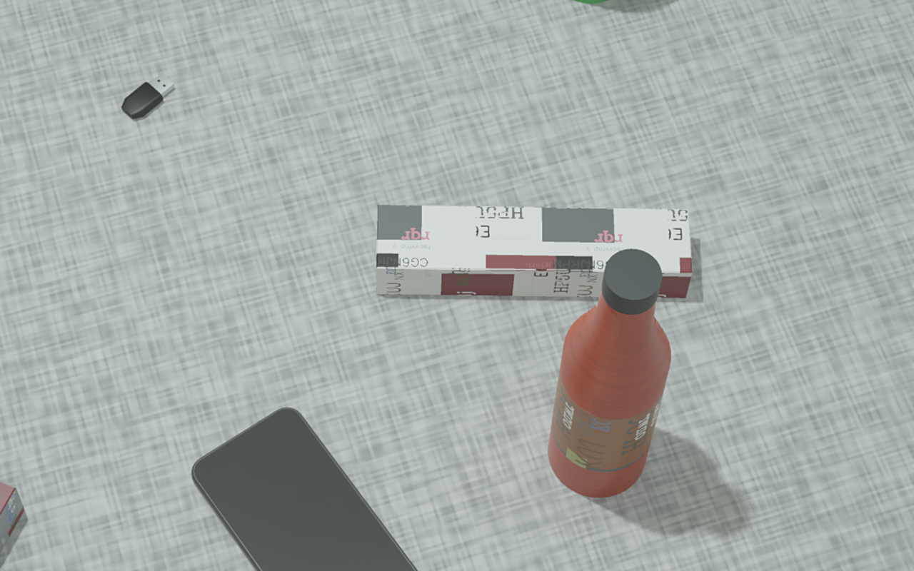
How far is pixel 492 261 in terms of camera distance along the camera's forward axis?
4.539ft

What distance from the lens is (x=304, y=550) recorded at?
132.2 centimetres

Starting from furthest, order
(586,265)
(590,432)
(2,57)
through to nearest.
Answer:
(2,57)
(586,265)
(590,432)

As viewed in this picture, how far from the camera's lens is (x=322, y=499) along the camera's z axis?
1337mm

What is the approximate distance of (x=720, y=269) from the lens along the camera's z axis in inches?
56.11

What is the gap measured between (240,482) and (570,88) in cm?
35.1

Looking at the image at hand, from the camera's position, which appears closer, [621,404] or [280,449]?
[621,404]

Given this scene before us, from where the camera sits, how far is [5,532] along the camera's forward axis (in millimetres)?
1319

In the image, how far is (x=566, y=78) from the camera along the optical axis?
148.9 centimetres

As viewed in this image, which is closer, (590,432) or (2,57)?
(590,432)

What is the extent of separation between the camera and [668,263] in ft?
4.55

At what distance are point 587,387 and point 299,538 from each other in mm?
212

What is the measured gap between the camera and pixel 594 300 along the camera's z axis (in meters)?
1.41

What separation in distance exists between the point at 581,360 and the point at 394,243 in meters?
0.21

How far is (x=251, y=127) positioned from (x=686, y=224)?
0.29m

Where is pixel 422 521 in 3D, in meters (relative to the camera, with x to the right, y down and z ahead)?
(-0.021, 0.141, 1.341)

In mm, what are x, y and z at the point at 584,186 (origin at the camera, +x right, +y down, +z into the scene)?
(82, -64, 1451)
